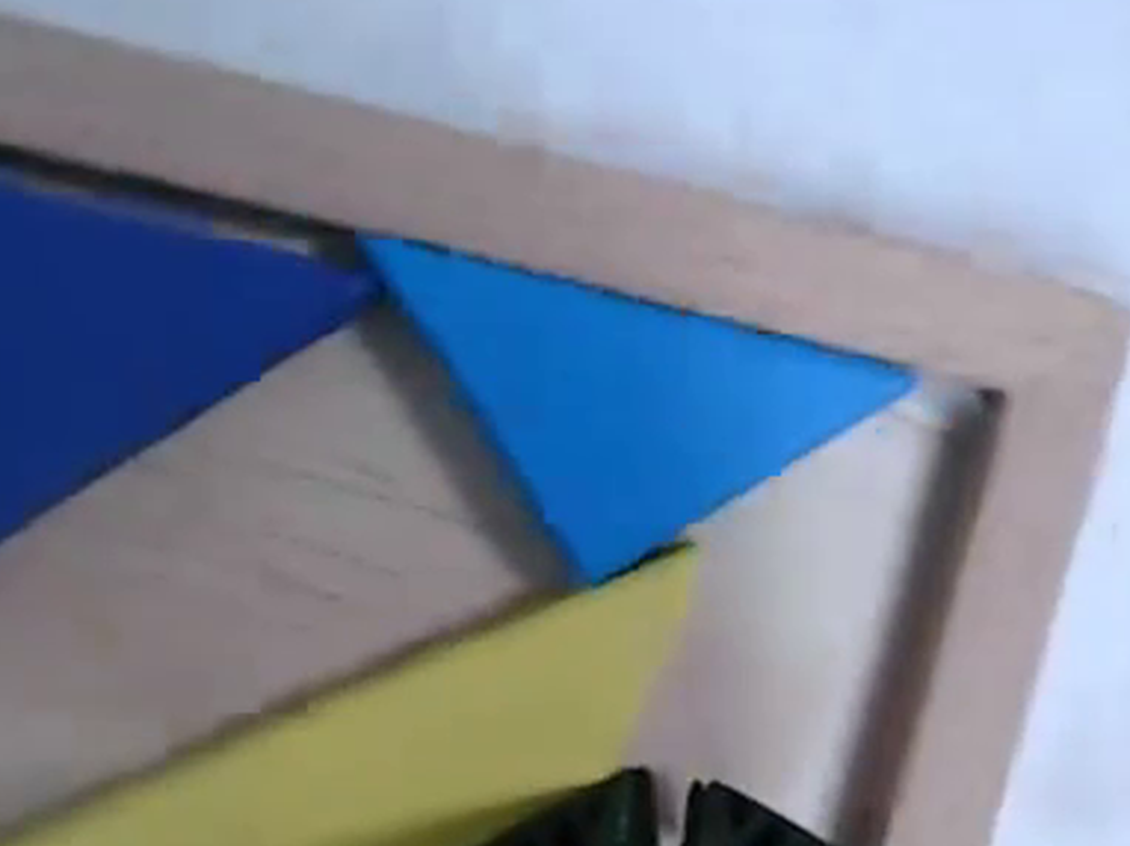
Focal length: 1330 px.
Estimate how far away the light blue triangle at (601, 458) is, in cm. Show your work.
Physical span ≈ 2.4 cm
Edge pixels: (573, 570), (640, 303)
Apparent span = √((640 − 573)² + (570 − 303)²) = 275 px
Distance from the camera = focal length × physical span ÷ apparent span = 1330 × 2.4 ÷ 275 = 11.6 cm
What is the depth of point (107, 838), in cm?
12.2
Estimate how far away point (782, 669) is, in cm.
12.9
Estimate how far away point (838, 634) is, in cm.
12.8
